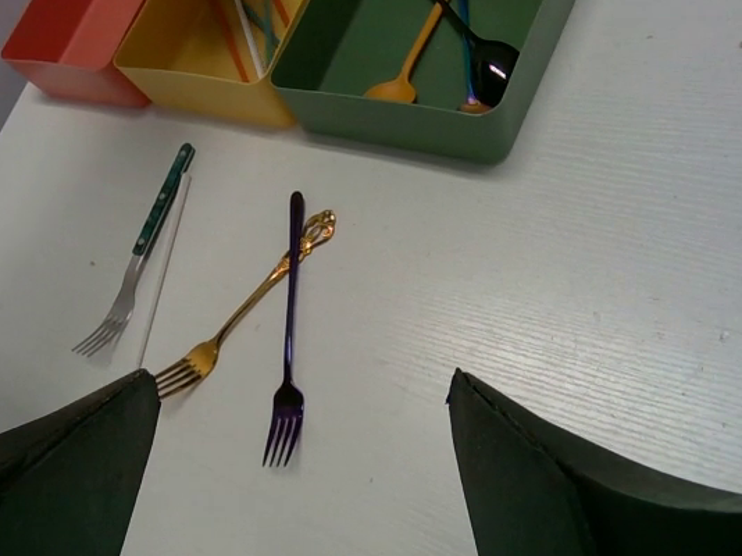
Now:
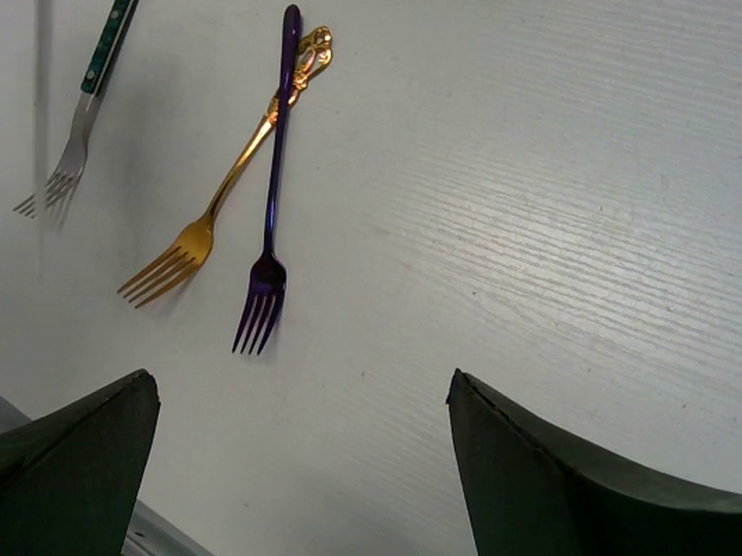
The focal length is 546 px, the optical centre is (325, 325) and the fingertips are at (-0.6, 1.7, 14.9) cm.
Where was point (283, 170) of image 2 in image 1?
[297, 314]
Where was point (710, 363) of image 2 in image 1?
[651, 458]
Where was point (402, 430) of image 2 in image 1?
[407, 528]
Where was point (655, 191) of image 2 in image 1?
[590, 324]
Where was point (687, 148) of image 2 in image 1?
[610, 291]
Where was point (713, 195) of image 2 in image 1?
[634, 326]
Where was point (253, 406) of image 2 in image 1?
[279, 512]
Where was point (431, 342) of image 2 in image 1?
[427, 451]
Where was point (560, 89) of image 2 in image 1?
[511, 249]
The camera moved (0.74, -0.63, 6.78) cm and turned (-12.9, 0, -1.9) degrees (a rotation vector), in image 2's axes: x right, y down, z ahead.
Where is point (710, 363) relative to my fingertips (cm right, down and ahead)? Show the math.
Match in image 1: (651, 458)
Lens distortion: small
Without the rotation = (651, 458) rotated by (12.9, 0, 1.9) degrees = (639, 343)
Parallax in x = 639 - 710 = -71 px
Pixels from centre = 639 - 325 = 314 px
Depth = (focal length × move right - pixels from centre × move ahead) / parallax = (546 × 0.74 - 314 × 6.78) / (-71) = (404.04 - 2128.92) / (-71) = -1724.88 / (-71) = 24.3 cm
Right of the camera ≈ 17.4 cm
Down from the camera ≈ 1.7 cm
Offset = (right, down, depth) - fingertips = (17.4, 1.7, 24.3) - (-0.6, 1.7, 14.9) = (18.0, 0.0, 9.4) cm
Would closing now pinch that exact spot? no
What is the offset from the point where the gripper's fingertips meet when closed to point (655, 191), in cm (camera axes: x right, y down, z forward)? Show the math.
Match in image 1: (590, 324)
Lens distortion: small
Without the rotation = (590, 324) rotated by (12.9, 0, 1.9) degrees = (598, 208)
Parallax in x = 598 - 655 = -57 px
Pixels from centre = 598 - 325 = 273 px
Depth = (focal length × move right - pixels from centre × move ahead) / parallax = (546 × 0.74 - 273 × 6.78) / (-57) = (404.04 - 1850.94) / (-57) = -1446.9 / (-57) = 25.4 cm
Right of the camera ≈ 15.5 cm
Down from the camera ≈ -6.3 cm
Offset = (right, down, depth) - fingertips = (15.5, -6.3, 25.4) - (-0.6, 1.7, 14.9) = (16.1, -8.0, 10.5) cm
Would closing now pinch that exact spot? no
